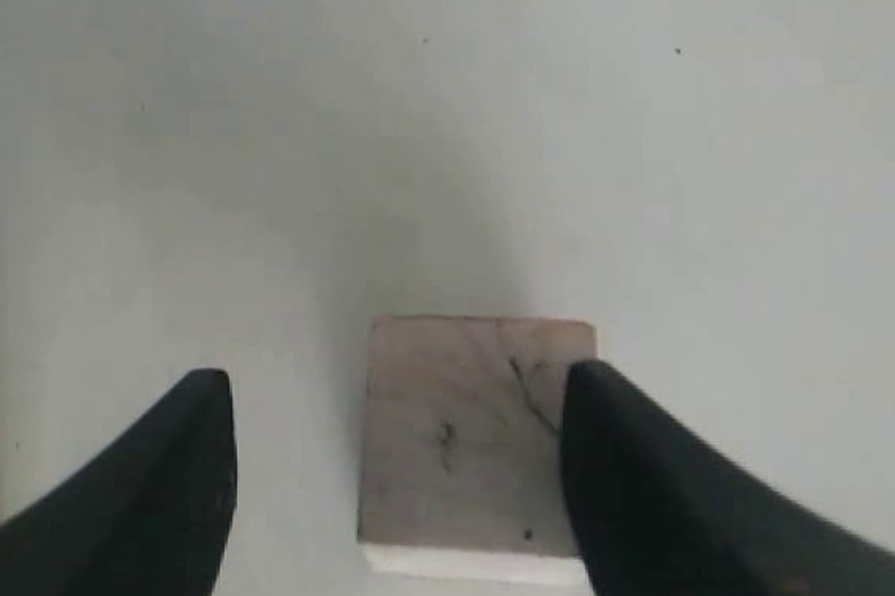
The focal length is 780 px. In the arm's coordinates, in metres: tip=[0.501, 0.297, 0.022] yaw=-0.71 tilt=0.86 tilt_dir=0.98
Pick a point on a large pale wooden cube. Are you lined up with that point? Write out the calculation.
Large pale wooden cube: at (460, 481)
Going straight down, the gripper lands at: (409, 447)
Gap right in the picture ≈ 0.009 m
Gap up in the picture ≈ -0.006 m
Picture right, in the arm's axes = (cos(yaw), sin(yaw)) = (cos(-0.71), sin(-0.71)) = (0.758, -0.652)
Picture up, in the arm's axes = (-sin(yaw), cos(yaw)) = (0.652, 0.758)
Move = gap right * picture right + gap up * picture up = 0.009 * (0.758, -0.652) + (-0.006) * (0.652, 0.758) = (0.003, -0.010) m
New position = tip + move = (0.501, 0.297) + (0.003, -0.010) = (0.504, 0.287) m
Distance to move = sqrt(0.003^2 + (-0.010)^2) = 0.010 m
Lined up (within 0.02 m)? 0.010 < 0.02, so yes
